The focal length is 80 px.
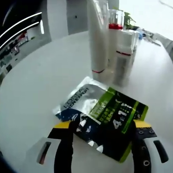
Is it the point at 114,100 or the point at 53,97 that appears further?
the point at 53,97

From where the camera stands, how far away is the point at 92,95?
0.156 metres

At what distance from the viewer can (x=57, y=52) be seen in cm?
38.7

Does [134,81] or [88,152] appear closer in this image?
[88,152]

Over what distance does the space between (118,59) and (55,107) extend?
0.517ft

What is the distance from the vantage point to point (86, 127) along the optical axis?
0.115m

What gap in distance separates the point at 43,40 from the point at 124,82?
1068 millimetres

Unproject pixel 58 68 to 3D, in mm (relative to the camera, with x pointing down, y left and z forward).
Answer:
(-63, 103, 258)

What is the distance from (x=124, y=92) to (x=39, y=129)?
8.04 inches

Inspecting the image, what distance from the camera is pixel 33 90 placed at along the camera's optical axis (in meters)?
0.204

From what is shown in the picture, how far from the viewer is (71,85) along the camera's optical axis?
189 mm

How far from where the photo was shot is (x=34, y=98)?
0.179m

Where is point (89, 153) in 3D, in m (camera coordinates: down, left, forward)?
(0.102, 0.002, 0.086)

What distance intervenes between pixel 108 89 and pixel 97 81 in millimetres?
34

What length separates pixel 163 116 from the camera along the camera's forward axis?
9.1cm

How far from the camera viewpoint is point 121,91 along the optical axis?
0.157 m

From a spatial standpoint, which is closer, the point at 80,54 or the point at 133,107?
the point at 133,107
